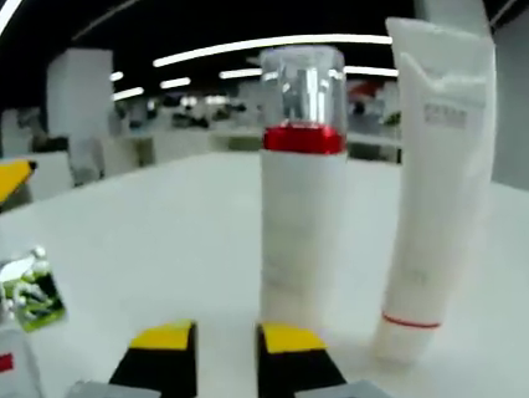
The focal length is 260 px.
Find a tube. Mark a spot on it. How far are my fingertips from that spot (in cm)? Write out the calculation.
Where the fingertips would meet: pixel (251, 316), depth: about 12.8 cm
Tube: pixel (303, 152), depth: about 10.7 cm
Ahead = object depth - fingertip depth = 10.7 - 12.8 = -2.1 cm
Right of the fingertips: about 2.0 cm
Down from the fingertips: about -7.9 cm
Straight-line distance = sqrt(ahead^2 + right^2 + down^2) = sqrt((-2.1)^2 + 2.0^2 + (-7.9)^2) = 8.4 cm
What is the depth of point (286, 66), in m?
0.104
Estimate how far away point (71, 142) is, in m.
3.753
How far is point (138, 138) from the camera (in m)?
3.312
